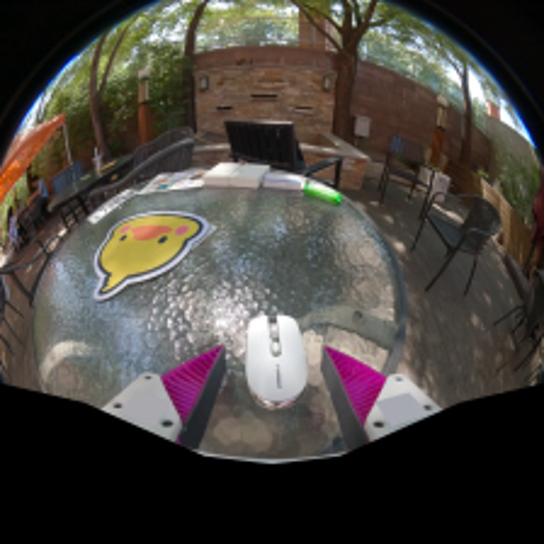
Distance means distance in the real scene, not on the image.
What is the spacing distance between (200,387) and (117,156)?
4841mm

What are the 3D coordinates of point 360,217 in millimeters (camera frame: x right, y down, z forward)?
(190, -116, 420)

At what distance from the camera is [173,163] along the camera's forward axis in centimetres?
79.1

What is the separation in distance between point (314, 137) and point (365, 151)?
3.404 feet

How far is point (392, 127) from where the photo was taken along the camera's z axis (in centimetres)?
315.8

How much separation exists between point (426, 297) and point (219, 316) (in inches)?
58.61

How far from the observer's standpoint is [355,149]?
235.0 centimetres

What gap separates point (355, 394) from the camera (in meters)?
0.090

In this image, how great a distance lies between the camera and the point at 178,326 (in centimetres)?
22.6

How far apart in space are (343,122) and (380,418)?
14.088 ft

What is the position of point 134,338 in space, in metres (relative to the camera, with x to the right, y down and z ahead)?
(-0.165, 0.081, 0.206)

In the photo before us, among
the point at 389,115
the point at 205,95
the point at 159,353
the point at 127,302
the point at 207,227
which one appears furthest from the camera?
the point at 389,115

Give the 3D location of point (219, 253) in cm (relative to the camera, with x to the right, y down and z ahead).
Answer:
(-8.0, -2.7, 31.8)

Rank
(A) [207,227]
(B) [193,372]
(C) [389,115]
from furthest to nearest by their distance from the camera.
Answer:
(C) [389,115] > (A) [207,227] > (B) [193,372]

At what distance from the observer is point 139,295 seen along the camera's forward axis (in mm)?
253

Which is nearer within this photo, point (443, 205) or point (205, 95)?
point (443, 205)

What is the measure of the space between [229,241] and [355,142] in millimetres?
4490

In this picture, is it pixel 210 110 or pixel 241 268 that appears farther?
pixel 210 110

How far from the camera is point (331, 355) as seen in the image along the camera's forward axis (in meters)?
0.135

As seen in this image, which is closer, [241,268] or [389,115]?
[241,268]

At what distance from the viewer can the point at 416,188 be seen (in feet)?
9.180

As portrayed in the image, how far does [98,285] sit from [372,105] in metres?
4.873

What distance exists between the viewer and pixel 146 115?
219.9 cm
